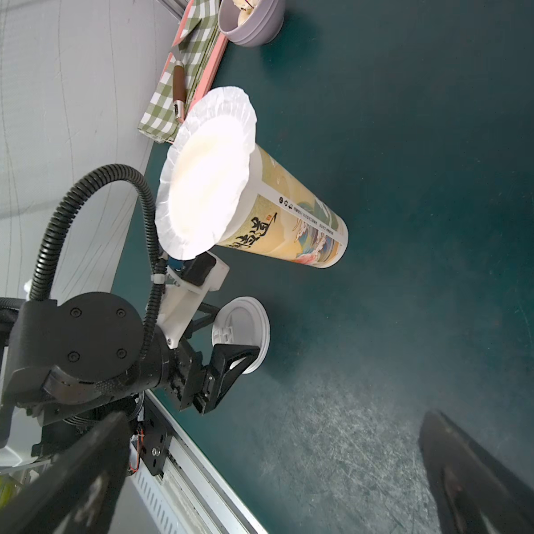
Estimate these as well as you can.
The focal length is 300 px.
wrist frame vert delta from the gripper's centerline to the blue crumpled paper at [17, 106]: Not in frame.
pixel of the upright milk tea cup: [294, 226]
